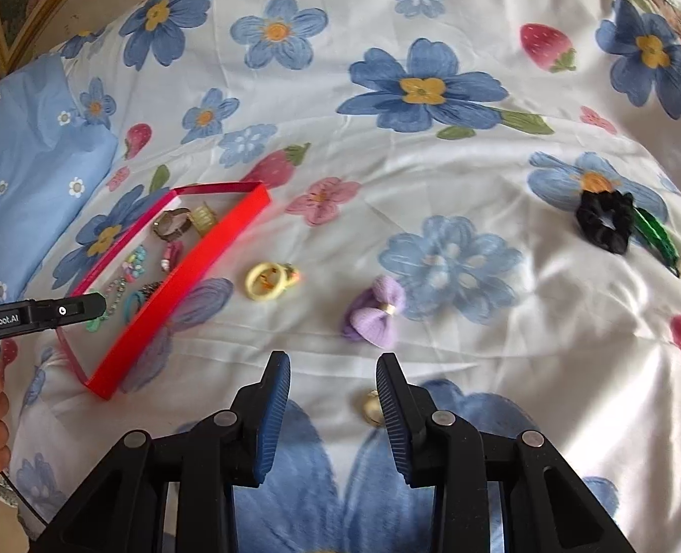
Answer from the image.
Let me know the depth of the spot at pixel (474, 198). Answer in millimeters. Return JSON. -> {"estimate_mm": 253}
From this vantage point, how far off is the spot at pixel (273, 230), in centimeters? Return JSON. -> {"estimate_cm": 30.2}
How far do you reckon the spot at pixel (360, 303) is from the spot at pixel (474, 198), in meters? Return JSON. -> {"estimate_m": 0.148}
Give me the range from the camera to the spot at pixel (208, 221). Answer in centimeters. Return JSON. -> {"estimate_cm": 32.1}
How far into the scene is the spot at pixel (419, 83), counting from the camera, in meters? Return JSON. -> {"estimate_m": 0.432}
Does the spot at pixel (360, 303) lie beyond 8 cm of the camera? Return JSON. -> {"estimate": true}
